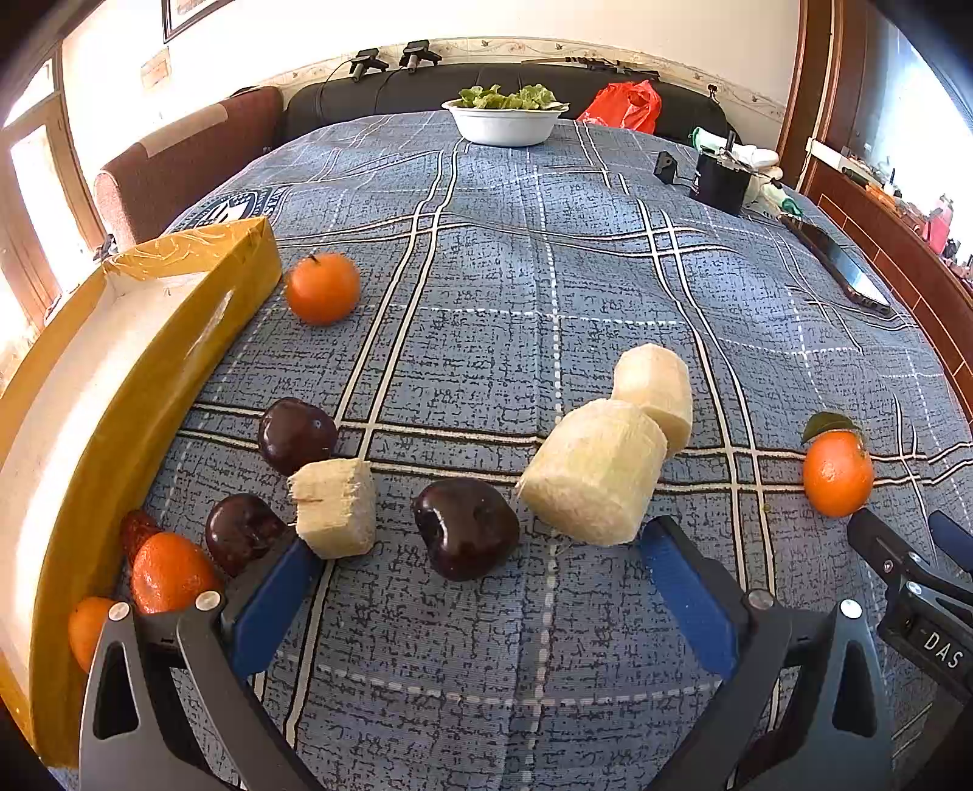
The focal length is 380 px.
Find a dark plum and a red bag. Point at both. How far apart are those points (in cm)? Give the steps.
Dark plum: pixel (466, 526), depth ≈ 9.5 cm
Red bag: pixel (627, 106), depth ≈ 67.7 cm
Offset across the image ≈ 89.2 cm
Depth offset = 67.7 - 9.5 = 58.2 cm
Total distance = sqrt(offset across the image^2 + depth offset^2) = sqrt(89.2^2 + 58.2^2) = 106.5 cm
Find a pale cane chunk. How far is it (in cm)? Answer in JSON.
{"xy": [593, 480], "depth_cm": 9.2}
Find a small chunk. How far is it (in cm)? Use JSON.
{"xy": [335, 508], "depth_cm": 9.2}
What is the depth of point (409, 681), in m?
0.084
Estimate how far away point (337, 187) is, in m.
0.271
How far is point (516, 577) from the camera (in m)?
0.104
